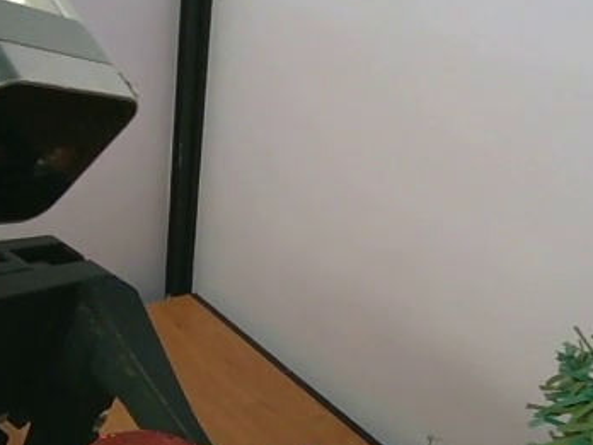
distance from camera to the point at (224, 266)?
Approximately 89.2 cm.
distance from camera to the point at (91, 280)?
Approximately 17.7 cm.
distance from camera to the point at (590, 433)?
Approximately 14.9 cm.
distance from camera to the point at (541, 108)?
Approximately 52.1 cm.
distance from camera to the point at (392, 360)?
Approximately 68.4 cm.
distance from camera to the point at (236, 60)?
Approximately 79.9 cm.
